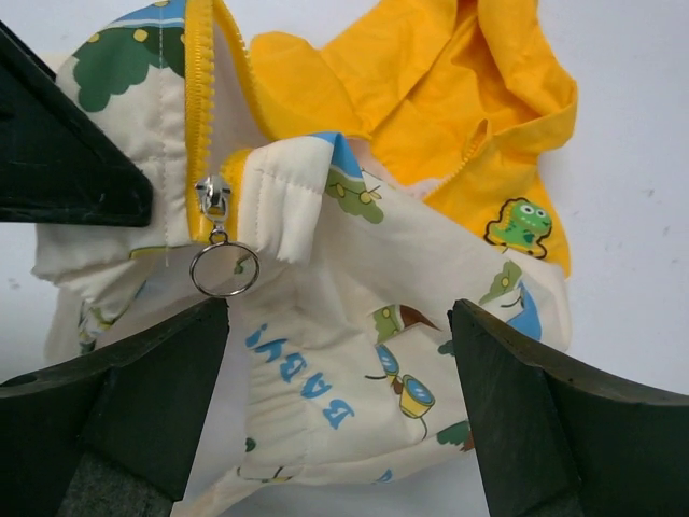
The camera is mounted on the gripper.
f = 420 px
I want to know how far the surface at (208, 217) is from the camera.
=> 12.3 centimeters from the camera.
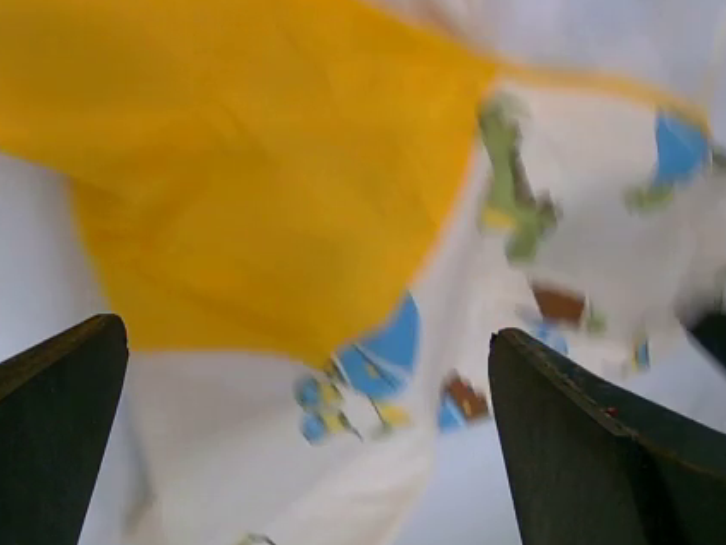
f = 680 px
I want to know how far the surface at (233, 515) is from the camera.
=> 29.5 centimeters from the camera.
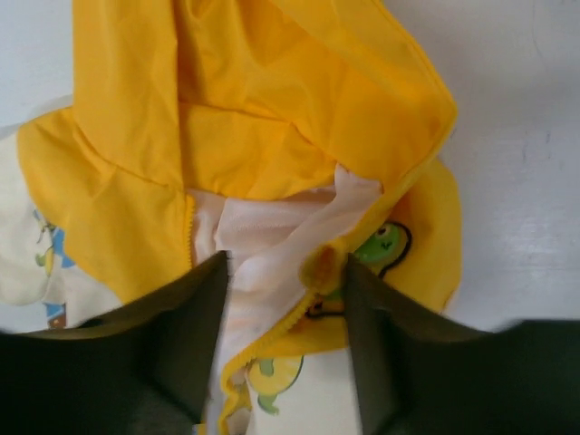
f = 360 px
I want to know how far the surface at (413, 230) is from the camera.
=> 16.8 centimeters from the camera.
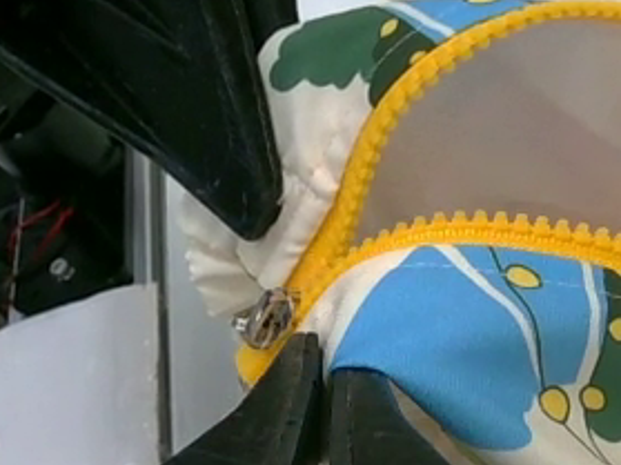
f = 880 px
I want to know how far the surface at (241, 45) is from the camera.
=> 17.0 centimeters from the camera.
